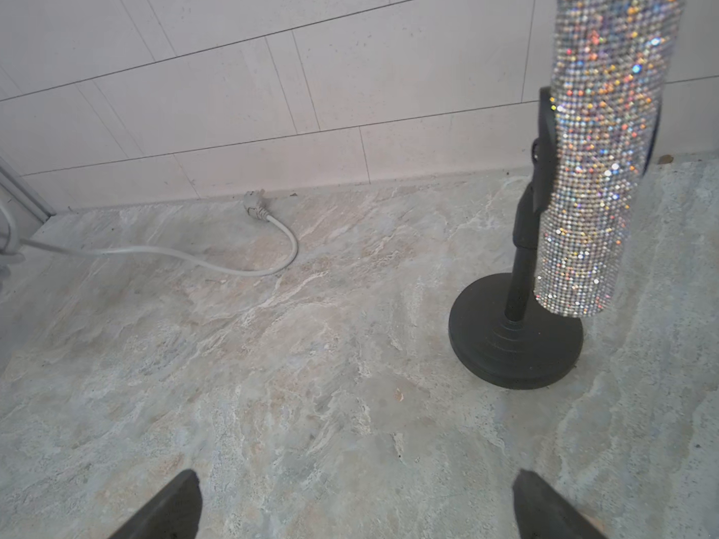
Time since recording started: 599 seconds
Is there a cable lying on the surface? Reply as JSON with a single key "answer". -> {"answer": "yes"}
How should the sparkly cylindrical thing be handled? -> Grip gently, avoid scraping the sparkles
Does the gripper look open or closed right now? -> Open
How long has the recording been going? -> The recording has been going for 599 seconds.
Which has more distance from the camera: pixel [151, 356] or pixel [629, 337]? -> Checking pixel [629, 337] against pixel [151, 356], the farther from the camera turns out to be pixel [151, 356].
